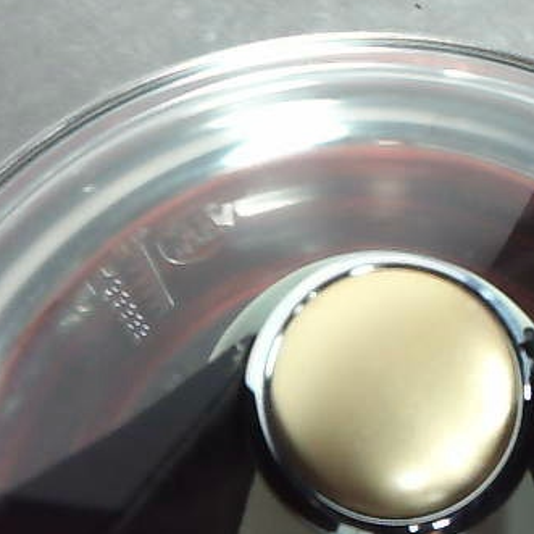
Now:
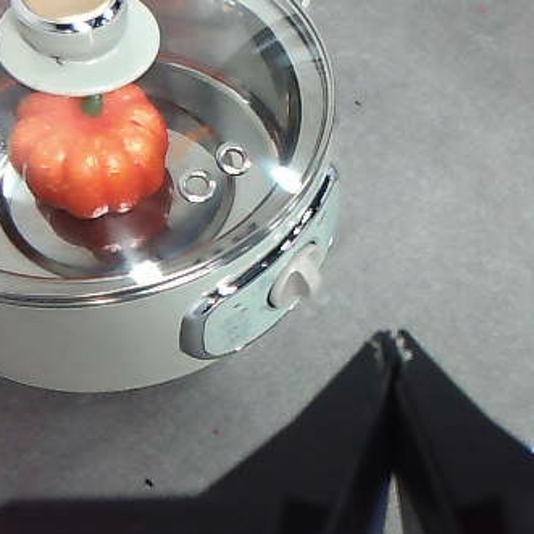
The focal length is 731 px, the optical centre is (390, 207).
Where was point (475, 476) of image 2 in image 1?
on the gripper
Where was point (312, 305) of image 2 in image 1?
out of view
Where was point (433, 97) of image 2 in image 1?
out of view
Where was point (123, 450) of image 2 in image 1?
out of view
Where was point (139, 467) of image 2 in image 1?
out of view
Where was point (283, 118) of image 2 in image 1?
out of view
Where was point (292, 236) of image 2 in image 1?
out of view
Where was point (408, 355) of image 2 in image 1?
on the gripper
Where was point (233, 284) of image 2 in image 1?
out of view
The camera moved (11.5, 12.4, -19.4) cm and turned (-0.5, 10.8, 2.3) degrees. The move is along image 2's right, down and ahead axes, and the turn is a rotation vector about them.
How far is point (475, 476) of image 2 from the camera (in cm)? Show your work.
In image 1: it moves with the camera, so can't triangulate
Depth: about 8.2 cm
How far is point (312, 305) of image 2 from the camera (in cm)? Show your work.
In image 1: out of view, so can't triangulate
Depth: about 47.4 cm
